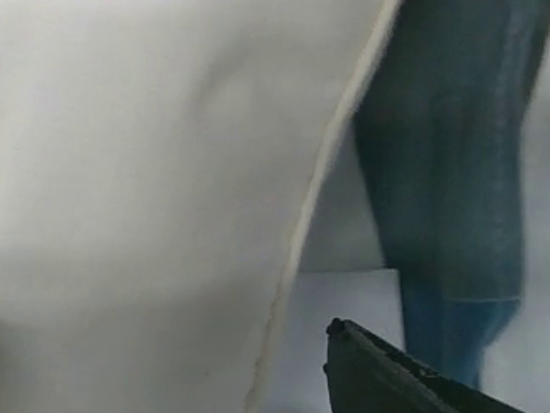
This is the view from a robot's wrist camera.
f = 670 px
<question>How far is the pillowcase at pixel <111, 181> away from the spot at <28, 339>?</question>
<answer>approximately 0.04 m</answer>
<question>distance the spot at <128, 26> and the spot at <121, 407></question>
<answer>approximately 0.09 m</answer>
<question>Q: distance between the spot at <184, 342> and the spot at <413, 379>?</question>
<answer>approximately 0.06 m</answer>
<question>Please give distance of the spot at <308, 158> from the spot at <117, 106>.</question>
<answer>approximately 0.04 m</answer>
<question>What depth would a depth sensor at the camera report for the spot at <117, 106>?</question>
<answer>approximately 0.14 m</answer>
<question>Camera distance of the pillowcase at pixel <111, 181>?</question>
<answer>approximately 0.14 m</answer>
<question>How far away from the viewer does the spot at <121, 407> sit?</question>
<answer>approximately 0.15 m</answer>
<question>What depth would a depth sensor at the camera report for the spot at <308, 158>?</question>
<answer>approximately 0.16 m</answer>
